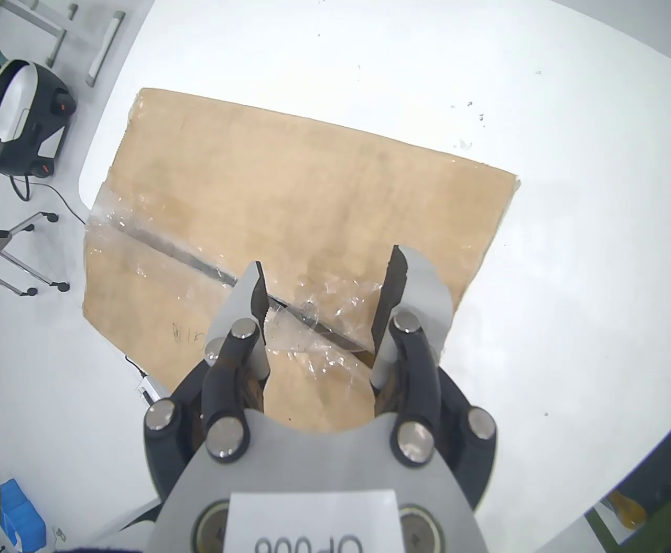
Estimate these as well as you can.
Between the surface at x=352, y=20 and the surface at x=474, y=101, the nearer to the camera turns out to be the surface at x=474, y=101.
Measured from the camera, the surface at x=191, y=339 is one hundred ninety-seven millimetres away.
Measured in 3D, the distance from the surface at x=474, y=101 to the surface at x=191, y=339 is three hundred sixty-eight millimetres.
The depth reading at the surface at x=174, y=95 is two hundred millimetres.
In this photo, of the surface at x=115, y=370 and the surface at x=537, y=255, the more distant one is the surface at x=115, y=370.
